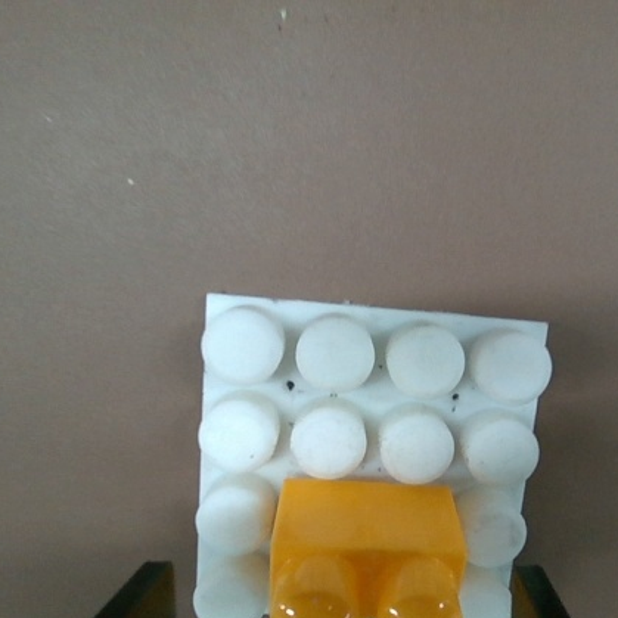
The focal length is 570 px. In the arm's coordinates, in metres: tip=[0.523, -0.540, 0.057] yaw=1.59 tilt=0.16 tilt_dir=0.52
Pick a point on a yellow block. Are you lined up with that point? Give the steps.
Yellow block: pixel (369, 553)
Spot straight below the gripper: (345, 549)
Offset right in the image ~ 0.008 m
Offset up in the image ~ -0.002 m
Image right, in the arm's axes = (cos(yaw), sin(yaw)) = (cos(1.59), sin(1.59)) = (-0.019, 1.000)
Image up, in the arm's axes = (-sin(yaw), cos(yaw)) = (-1.000, -0.019)
Move = offset right * image right + offset up * image up = 0.008 * (-0.019, 1.000) + (-0.002) * (-1.000, -0.019) = (0.002, 0.008) m
Target = tip + move = (0.523, -0.540) + (0.002, 0.008) = (0.525, -0.532) m
Length of the move = sqrt(0.002**2 + 0.008**2) = 0.008 m
Lined up (within 0.02 m)? 0.008 < 0.02, so yes
